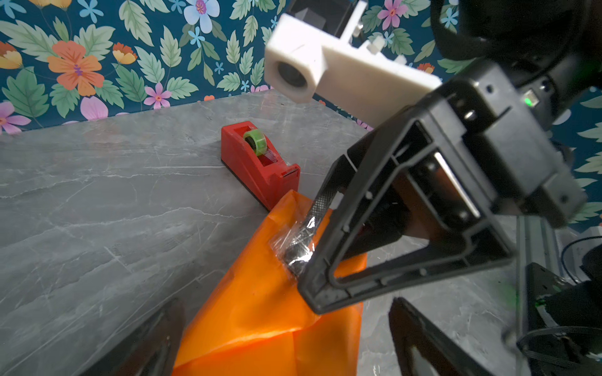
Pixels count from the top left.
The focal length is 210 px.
Relative to where the gripper currently aims, the paper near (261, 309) lies 1.6 centimetres to the left and 1.7 centimetres down.
The sideways correction needed to align the end effector with the red tape dispenser is 5.2 centimetres to the left.
The along-axis distance from the fingertips to the paper works out to 1.1 centimetres.
The range from the camera to the red tape dispenser is 32.3 centimetres.
